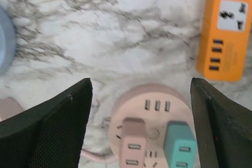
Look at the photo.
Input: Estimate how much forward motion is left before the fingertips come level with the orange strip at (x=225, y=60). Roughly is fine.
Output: 4 in
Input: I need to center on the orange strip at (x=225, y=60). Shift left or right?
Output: right
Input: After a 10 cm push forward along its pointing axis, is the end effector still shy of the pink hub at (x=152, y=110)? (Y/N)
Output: N
